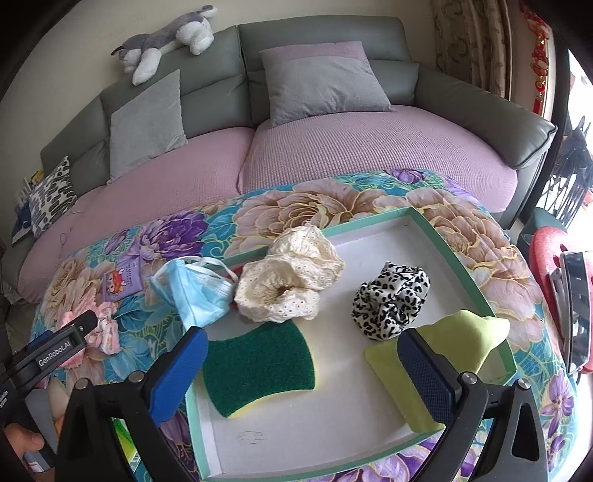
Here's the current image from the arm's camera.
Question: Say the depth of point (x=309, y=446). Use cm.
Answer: Approx. 14.8 centimetres

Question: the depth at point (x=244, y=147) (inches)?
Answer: Approx. 25.6 inches

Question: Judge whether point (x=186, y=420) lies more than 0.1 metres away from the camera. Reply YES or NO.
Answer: YES

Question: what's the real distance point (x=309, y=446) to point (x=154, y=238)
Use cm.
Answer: Approx. 39.4 centimetres

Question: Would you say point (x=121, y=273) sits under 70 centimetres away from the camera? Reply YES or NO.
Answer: YES

